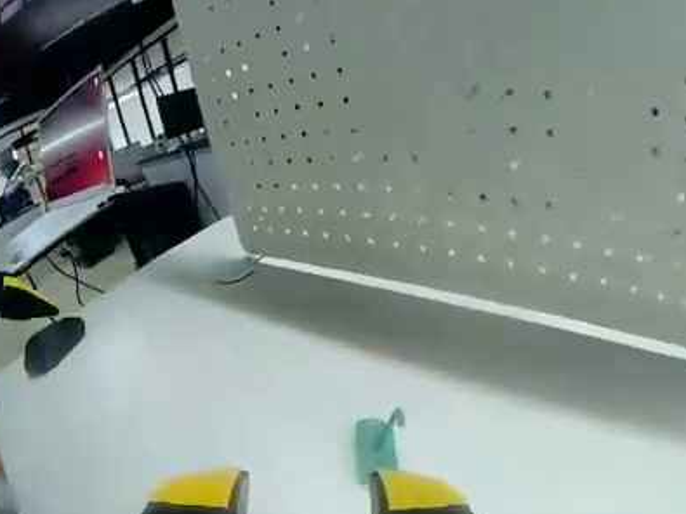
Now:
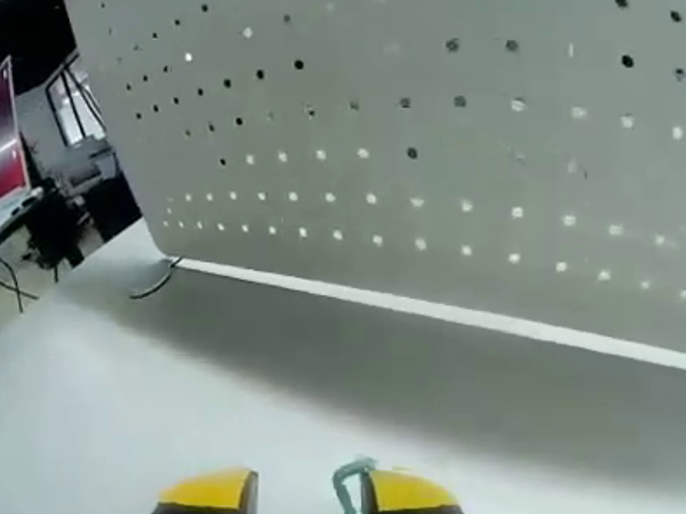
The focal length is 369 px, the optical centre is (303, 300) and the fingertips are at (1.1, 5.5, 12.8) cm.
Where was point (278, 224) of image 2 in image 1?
[351, 234]
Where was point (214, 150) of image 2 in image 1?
[305, 176]
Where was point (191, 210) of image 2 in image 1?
[281, 219]
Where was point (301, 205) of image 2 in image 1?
[370, 221]
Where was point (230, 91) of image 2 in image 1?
[324, 136]
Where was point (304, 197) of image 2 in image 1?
[373, 216]
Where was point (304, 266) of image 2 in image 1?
[367, 266]
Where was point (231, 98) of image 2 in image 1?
[325, 141]
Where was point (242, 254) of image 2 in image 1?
[315, 255]
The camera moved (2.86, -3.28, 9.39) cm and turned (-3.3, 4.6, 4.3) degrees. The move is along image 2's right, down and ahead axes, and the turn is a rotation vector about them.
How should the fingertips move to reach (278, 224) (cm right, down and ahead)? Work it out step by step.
Same point in image 1: (351, 234)
Lens distortion: small
Without the rotation = (351, 234) rotated by (3.3, -4.6, -4.3) degrees = (316, 210)
Parallax in x = 316 - 278 = 38 px
Pixels from centre = 316 - 303 = 13 px
Depth = (focal length * move right - pixels from centre * move ahead) / parallax = (369 * 2.86 - 13 * 9.39) / 38 = (1055.34 - 122.07) / 38 = 933.27 / 38 = 24.6 cm
Right of the camera = (x - centre x) * depth / focal length = (278 - 303) * 24.6 / 369 = -1.7 cm
Down from the camera = (y - centre y) * depth / focal length = (224 - 300) * 24.6 / 369 = -5.1 cm
From the fingertips = (right, down, depth) - fingertips = (-1.7, -5.1, 24.6) - (1.1, 5.5, 12.8) = (-2.8, -10.6, 11.8) cm
Between the fingers? no
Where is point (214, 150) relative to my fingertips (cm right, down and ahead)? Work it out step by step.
Same point in image 1: (305, 176)
Lens distortion: too large to triangulate
Depth ≈ 22.5 cm
Right of the camera ≈ -5.9 cm
Down from the camera ≈ -10.0 cm
From the fingertips = (right, down, depth) - fingertips = (-5.9, -10.0, 22.5) - (1.1, 5.5, 12.8) = (-7.0, -15.5, 9.7) cm
Between the fingers? no
